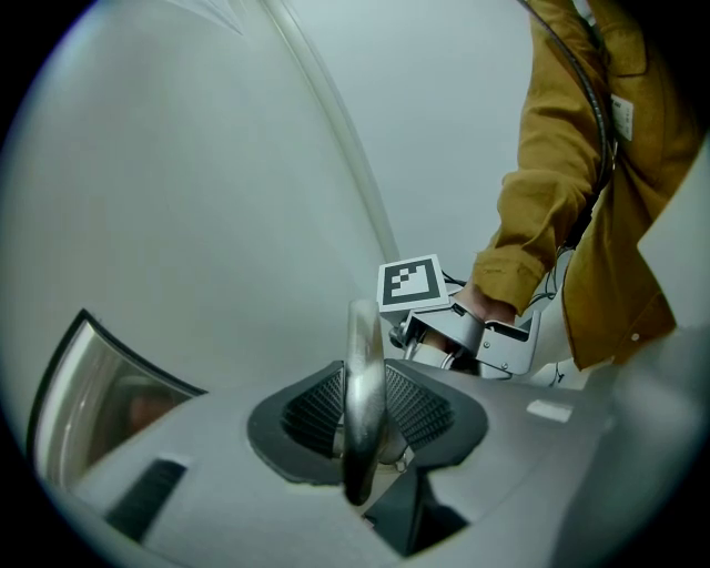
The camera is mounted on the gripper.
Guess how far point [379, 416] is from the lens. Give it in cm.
9 cm
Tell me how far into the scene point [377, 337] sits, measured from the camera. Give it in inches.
4 in
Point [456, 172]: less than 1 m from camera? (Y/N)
Y
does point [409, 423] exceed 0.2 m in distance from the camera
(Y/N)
N
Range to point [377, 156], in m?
0.59 m
